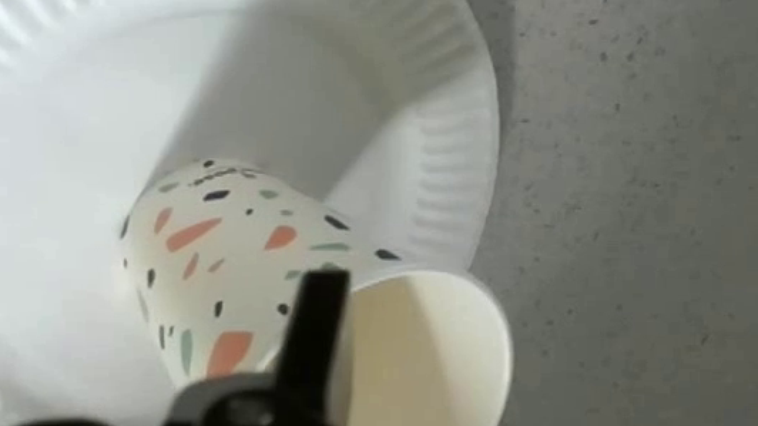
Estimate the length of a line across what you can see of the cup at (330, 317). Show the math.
Real span ≈ 12.7 cm
Opposite edges: (121, 240), (510, 384)
Span in pixels = sqrt((510 - 121)^2 + (384 - 240)^2) = 415 px
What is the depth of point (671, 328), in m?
0.539
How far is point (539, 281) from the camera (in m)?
0.461
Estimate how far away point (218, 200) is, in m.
0.306
